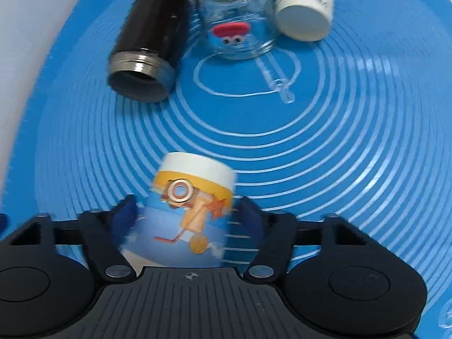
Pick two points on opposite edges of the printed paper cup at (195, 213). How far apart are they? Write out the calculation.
Actual span ≈ 4.3 cm
Edge pixels: (145, 202), (227, 221)
Apparent span = √((227 − 145)² + (221 − 202)²) = 84 px
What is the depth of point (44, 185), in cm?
24.7
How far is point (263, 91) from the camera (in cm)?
19.6
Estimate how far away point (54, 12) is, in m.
0.36
